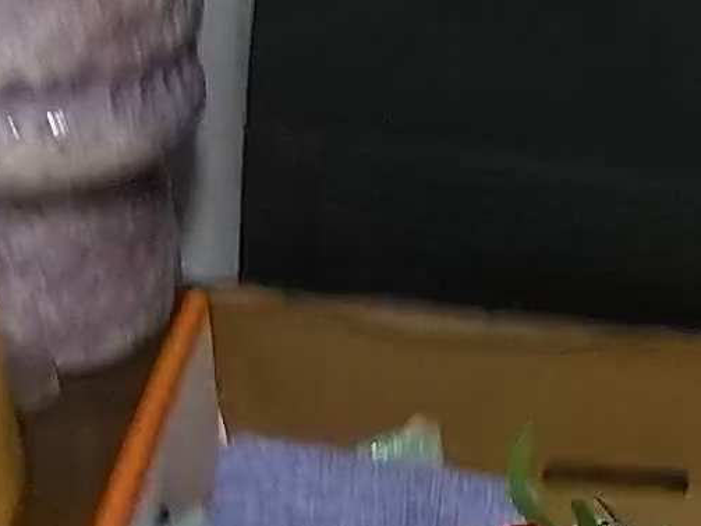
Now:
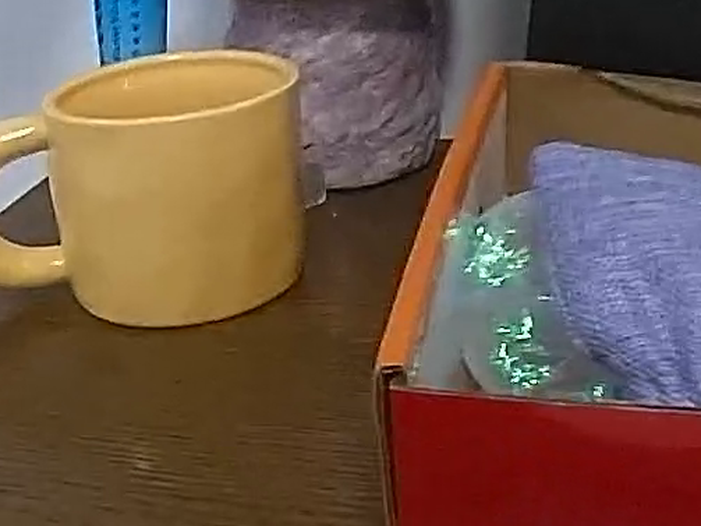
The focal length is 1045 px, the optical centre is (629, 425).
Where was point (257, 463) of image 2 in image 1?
out of view
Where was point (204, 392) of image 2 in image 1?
out of view
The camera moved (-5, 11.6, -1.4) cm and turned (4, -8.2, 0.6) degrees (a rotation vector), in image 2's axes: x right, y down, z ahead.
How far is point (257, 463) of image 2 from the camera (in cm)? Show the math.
Same point in image 1: out of view, so can't triangulate
Estimated depth: about 28.3 cm
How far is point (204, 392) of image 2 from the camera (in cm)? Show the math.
Same point in image 1: out of view, so can't triangulate
Estimated depth: about 31.0 cm
